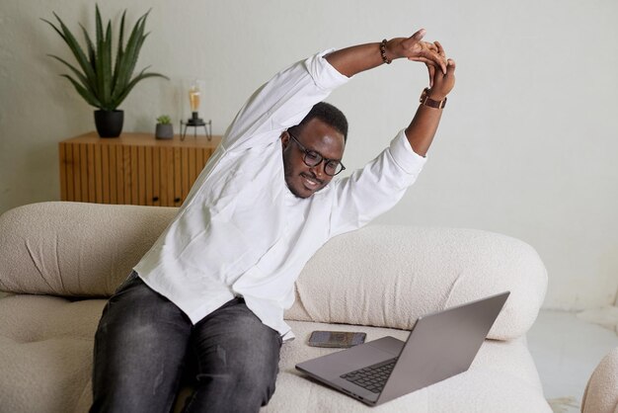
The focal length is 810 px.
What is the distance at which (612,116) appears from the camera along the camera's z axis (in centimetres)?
378

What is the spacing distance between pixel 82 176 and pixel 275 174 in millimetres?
1794

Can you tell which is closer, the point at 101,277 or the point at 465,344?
the point at 465,344

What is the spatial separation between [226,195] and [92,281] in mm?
555

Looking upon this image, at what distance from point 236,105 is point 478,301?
2369mm

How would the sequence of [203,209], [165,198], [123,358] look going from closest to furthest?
1. [123,358]
2. [203,209]
3. [165,198]

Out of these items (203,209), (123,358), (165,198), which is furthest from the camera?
(165,198)

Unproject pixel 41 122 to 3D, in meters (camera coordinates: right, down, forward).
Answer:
(-1.36, -0.43, 4.12)

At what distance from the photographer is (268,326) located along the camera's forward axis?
2.01 metres

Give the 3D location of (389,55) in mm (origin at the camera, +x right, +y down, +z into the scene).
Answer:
(210, -392, 2111)

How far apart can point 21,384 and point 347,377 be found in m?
0.76

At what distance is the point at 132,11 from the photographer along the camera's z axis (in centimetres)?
395

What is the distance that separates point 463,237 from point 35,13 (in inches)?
105

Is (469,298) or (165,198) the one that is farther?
(165,198)

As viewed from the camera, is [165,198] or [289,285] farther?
[165,198]

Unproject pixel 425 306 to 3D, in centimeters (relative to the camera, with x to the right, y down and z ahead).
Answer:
(32, 27, 222)

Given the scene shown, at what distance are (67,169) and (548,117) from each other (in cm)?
224

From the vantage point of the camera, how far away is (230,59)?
156 inches

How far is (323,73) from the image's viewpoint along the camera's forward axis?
2.10 meters

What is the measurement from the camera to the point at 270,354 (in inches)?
74.9

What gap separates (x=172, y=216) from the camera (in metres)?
2.42

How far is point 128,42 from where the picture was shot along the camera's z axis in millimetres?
3768

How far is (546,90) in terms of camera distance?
3793 millimetres
